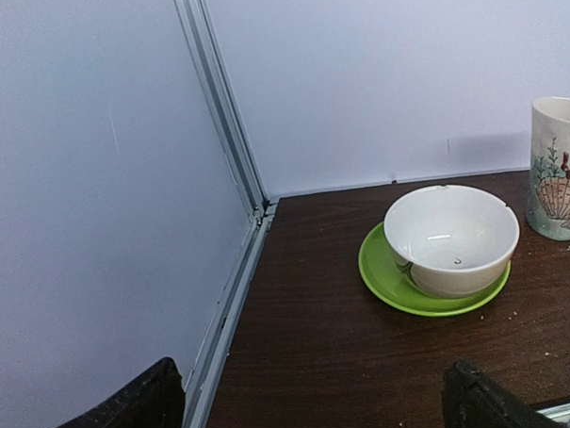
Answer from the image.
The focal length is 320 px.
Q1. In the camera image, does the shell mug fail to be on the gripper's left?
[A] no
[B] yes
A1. B

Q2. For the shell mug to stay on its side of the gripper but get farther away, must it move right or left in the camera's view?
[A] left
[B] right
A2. B

